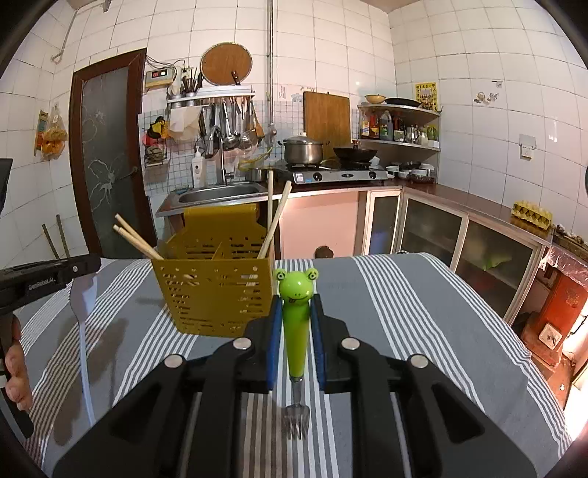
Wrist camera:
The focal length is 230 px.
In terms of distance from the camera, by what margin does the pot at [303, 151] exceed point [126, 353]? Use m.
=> By about 1.047 m.
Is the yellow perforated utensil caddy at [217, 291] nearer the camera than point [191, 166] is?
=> Yes
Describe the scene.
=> A kitchen with white tiled walls has a stove, a sink and hanging utensils along the back counter. In front, a table with a grey and white striped cloth holds a mustard-yellow perforated basket with wooden sticks in it. A fork with a green frog-headed handle is between the dark gripper jaws, and a hand holds another black device at the left.
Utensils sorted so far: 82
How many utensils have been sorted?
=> 82 utensils
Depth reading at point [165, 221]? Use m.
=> It's 0.999 m away.
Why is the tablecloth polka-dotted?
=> It isn't polka-dotted; the tablecloth is grey with white stripes.
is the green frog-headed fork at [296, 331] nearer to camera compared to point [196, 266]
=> Yes
